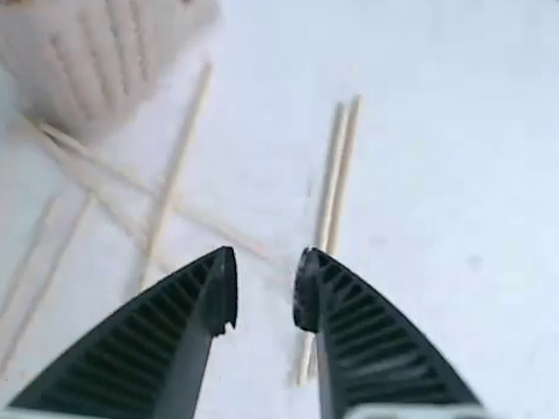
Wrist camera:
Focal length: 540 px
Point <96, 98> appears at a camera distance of 12.1 in.
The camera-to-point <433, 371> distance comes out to 3.6 in.
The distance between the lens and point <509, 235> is 14.6 in.
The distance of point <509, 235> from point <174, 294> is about 12.3 in.
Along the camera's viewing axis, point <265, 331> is 13.2 in out.
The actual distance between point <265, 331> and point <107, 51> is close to 7.3 in.
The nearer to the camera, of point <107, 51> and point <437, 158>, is point <107, 51>.
